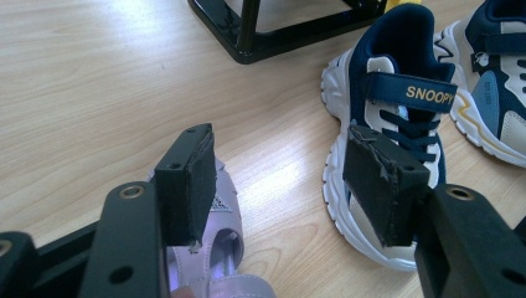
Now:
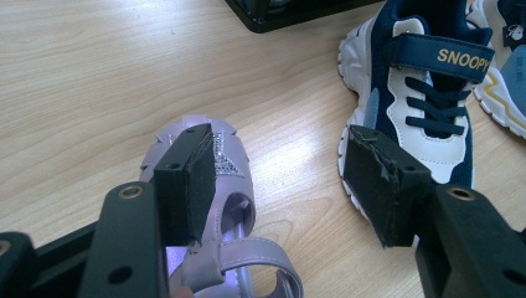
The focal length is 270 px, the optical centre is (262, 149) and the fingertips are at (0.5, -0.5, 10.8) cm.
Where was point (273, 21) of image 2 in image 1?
[258, 53]
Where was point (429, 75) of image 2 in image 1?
[402, 106]
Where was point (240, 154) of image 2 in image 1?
[228, 188]
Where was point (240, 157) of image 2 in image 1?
[227, 191]
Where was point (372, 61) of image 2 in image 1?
[350, 93]
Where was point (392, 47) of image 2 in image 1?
[366, 83]
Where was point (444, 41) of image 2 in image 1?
[411, 79]
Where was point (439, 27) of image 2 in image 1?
[410, 61]
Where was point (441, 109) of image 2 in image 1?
[413, 139]
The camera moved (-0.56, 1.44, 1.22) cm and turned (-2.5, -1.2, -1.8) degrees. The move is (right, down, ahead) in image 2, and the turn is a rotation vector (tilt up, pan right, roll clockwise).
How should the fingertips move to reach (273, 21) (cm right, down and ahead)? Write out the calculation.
In image 1: (258, 53)
Lens distortion: small
Without the rotation = (258, 53) rotated by (2.5, 1.2, 1.8) degrees = (267, 40)
Parallax in y = 40 - 21 = 19 px
Pixels from centre = 40 - 149 = -109 px
Depth = (focal length * move down - pixels from centre * move ahead) / parallax = (270 * 1.44 - (-109) * 1.22) / 19 = (388.8 - (-132.98)) / 19 = 521.78 / 19 = 27.5 cm
Right of the camera = (x - centre x) * depth / focal length = (273 - 262) * 27.5 / 270 = 1.1 cm
Down from the camera = (y - centre y) * depth / focal length = (21 - 149) * 27.5 / 270 = -13.0 cm
From the fingertips = (right, down, depth) - fingertips = (1.1, -13.0, 27.5) - (0.5, -0.5, 10.8) = (0.6, -12.5, 16.7) cm
If I closed now, would that point be between the fingertips? no
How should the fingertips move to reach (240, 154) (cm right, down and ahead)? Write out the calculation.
In image 1: (228, 188)
Lens distortion: small
Without the rotation = (228, 188) rotated by (2.5, 1.2, 1.8) degrees = (233, 175)
Parallax in y = 175 - 154 = 21 px
Pixels from centre = 175 - 149 = 26 px
Depth = (focal length * move down - pixels from centre * move ahead) / parallax = (270 * 1.44 - 26 * 1.22) / 21 = (388.8 - 31.72) / 21 = 357.08 / 21 = 17.0 cm
Right of the camera = (x - centre x) * depth / focal length = (240 - 262) * 17.0 / 270 = -1.4 cm
Down from the camera = (y - centre y) * depth / focal length = (154 - 149) * 17.0 / 270 = 0.3 cm
From the fingertips = (right, down, depth) - fingertips = (-1.4, 0.3, 17.0) - (0.5, -0.5, 10.8) = (-1.9, 0.8, 6.2) cm
If I closed now, would that point be between the fingertips? no
